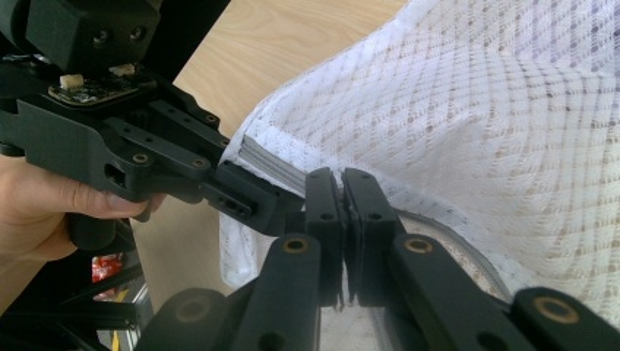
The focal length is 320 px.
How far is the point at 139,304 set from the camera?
1411mm

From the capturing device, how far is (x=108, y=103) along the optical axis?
116 millimetres

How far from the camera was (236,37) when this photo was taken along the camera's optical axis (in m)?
0.338

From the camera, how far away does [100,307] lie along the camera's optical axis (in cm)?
129.4

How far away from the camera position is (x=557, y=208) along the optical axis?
11.3 cm

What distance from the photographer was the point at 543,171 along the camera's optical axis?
0.119 metres

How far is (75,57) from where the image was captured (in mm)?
107

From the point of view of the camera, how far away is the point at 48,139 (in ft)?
0.339

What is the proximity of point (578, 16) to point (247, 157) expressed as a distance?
0.475ft

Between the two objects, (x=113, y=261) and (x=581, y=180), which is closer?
(x=581, y=180)

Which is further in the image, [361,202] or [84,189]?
[84,189]

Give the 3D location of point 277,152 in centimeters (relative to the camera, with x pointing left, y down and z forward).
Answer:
(1.2, -0.8, 11.8)

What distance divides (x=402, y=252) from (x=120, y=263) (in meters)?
1.710

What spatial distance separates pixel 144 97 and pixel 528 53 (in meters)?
0.169

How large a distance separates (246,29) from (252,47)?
35mm

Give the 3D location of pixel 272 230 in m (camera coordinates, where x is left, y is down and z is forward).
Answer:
(0.012, 0.018, 0.107)

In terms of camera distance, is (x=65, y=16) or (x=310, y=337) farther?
(x=65, y=16)
